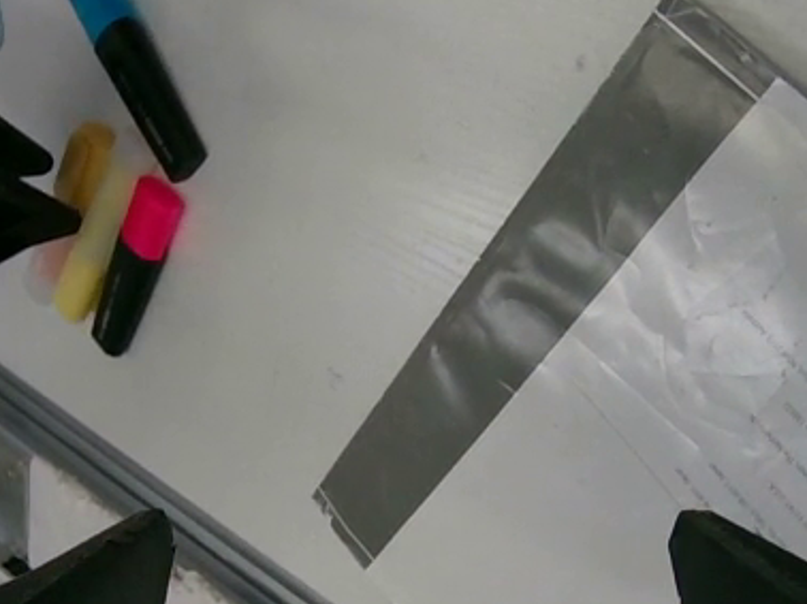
### How far forward is the grey-and-white plastic mailer bag at (761, 376), measured from the fingertips along where the gripper points? Answer in millimetres. Answer in JSON.
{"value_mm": 89}

### Which direction, left or right, aligns the end effector with the grey-and-white plastic mailer bag at (761, 376)? Answer in JSON.
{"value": "right"}

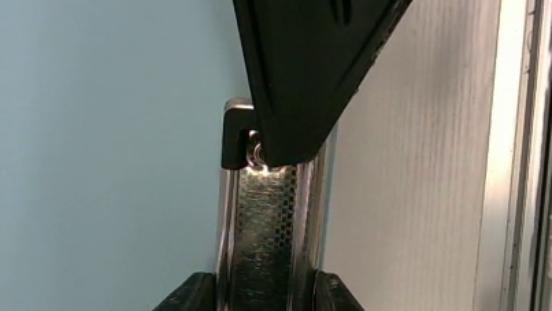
### How far forward is the metal clip at (260, 250), measured from the fingertips along where the gripper points? Answer in millimetres. Answer in JSON.
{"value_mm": 5}

